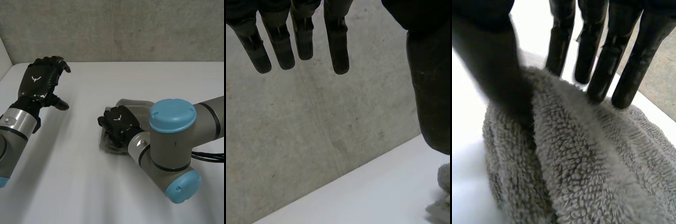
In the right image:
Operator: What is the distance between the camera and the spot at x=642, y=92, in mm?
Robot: 661 mm
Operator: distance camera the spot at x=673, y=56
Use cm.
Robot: 58.9 cm
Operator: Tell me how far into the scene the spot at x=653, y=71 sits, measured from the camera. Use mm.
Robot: 635 mm
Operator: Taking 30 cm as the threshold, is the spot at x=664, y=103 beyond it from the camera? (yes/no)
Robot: Yes
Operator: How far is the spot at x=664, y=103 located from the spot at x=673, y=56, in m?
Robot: 0.153 m
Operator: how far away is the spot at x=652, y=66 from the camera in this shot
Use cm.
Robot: 63.7 cm
